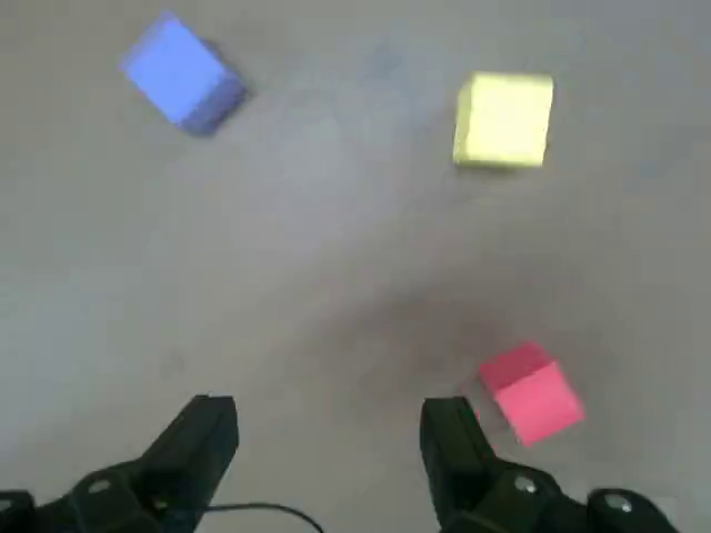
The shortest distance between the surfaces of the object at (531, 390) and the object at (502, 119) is 16.6 centimetres.
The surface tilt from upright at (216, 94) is 4 deg.
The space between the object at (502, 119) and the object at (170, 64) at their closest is 18.3 centimetres.
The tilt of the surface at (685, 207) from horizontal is 0 deg.
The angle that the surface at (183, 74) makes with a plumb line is 89 deg.
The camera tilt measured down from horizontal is 80 deg.
